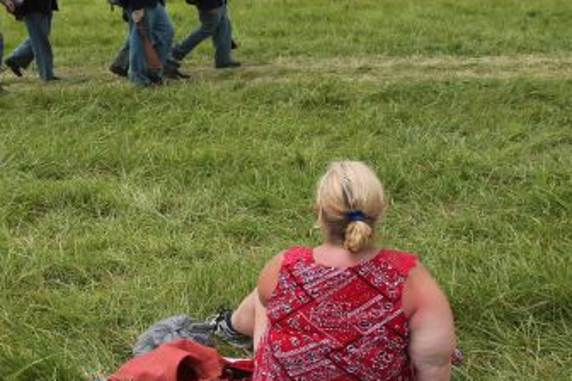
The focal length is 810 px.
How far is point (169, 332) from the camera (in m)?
3.77
